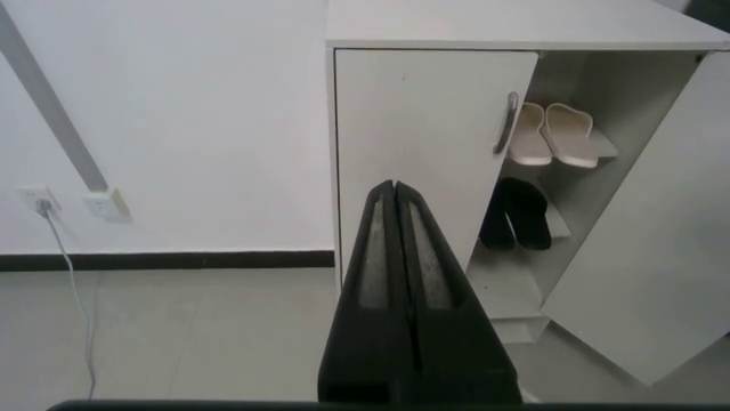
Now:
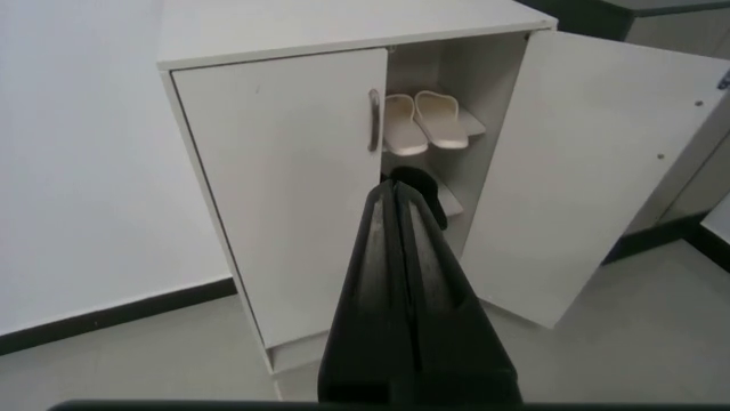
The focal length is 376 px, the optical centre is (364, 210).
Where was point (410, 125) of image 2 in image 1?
[535, 135]
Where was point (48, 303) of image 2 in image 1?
[173, 236]
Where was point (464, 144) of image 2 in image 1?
[593, 164]
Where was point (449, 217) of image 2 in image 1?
[554, 239]
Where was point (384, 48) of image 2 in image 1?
[536, 52]
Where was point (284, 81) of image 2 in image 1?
[431, 72]
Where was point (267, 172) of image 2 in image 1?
[392, 156]
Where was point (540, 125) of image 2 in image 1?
[690, 157]
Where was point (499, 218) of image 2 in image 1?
[612, 250]
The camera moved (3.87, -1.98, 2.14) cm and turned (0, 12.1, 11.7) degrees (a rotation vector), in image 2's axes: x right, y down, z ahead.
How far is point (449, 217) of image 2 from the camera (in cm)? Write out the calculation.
Same point in image 1: (554, 239)
Lens distortion: small
With the camera's turn undone = (554, 239) rotated by (0, -12.1, -11.7) degrees = (465, 208)
Disparity in x = 465 - 449 = 16 px
Pixels from centre = 465 - 364 = 101 px
Depth = (focal length × move right - pixels from centre × move ahead) / disparity = (376 × 3.87 - 101 × 2.14) / 16 = (1455.12 - 216.14) / 16 = 1238.98 / 16 = 77.4 cm
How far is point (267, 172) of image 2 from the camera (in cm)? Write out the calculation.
Same point in image 1: (392, 156)
Lens distortion: small
With the camera's turn undone = (392, 156) rotated by (0, -12.1, -11.7) degrees = (301, 159)
Disparity in x = 301 - 267 = 34 px
Pixels from centre = 301 - 364 = -63 px
Depth = (focal length × move right - pixels from centre × move ahead) / disparity = (376 × 3.87 - (-63) × 2.14) / 34 = (1455.12 - (-134.82)) / 34 = 1589.94 / 34 = 46.8 cm
